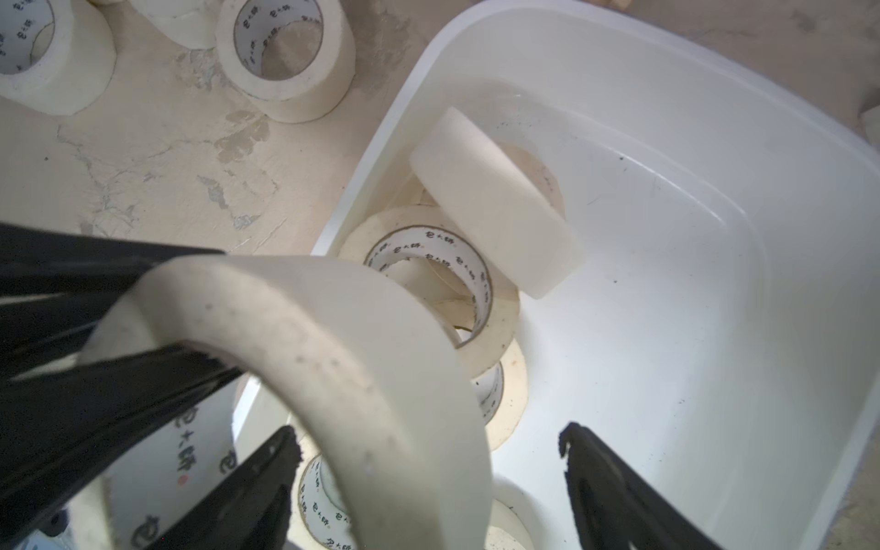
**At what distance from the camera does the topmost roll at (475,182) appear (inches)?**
6.0 in

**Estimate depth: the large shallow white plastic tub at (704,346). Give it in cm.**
26.8 cm

